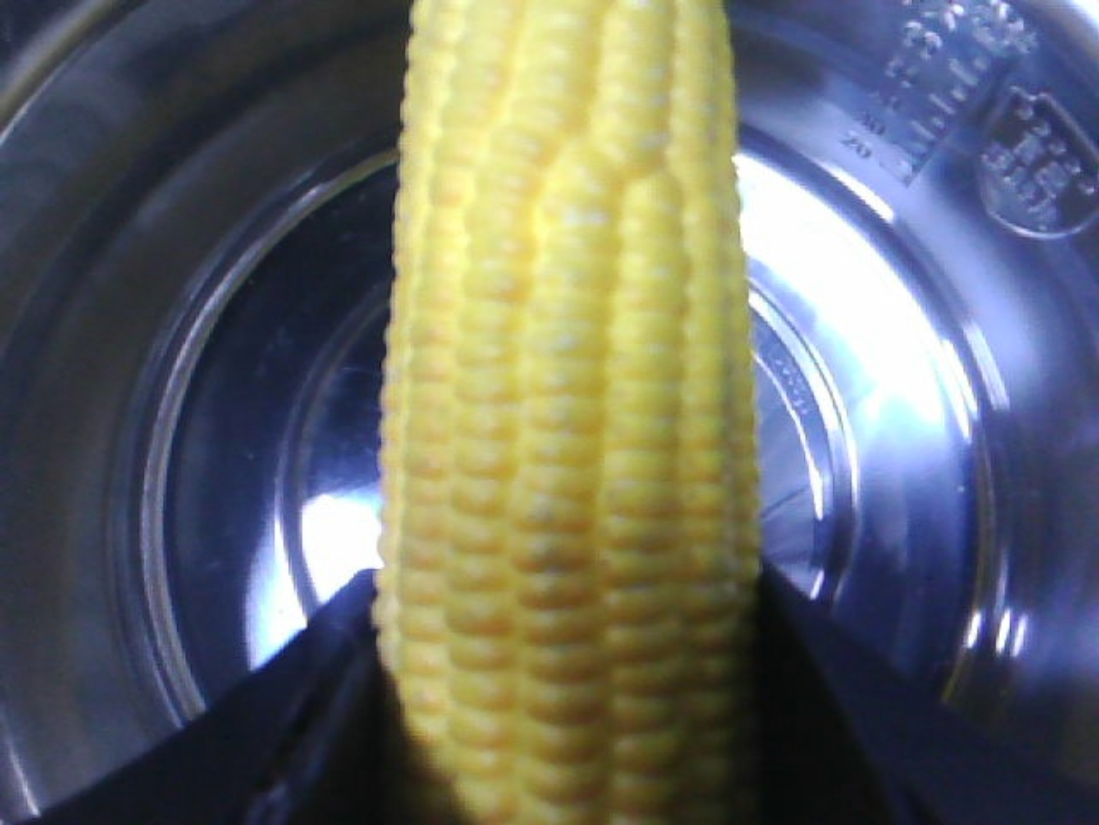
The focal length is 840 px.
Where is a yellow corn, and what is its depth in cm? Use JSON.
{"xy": [567, 432], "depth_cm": 8.2}
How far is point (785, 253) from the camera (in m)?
0.199
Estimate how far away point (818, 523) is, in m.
0.198
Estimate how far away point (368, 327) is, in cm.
20.2
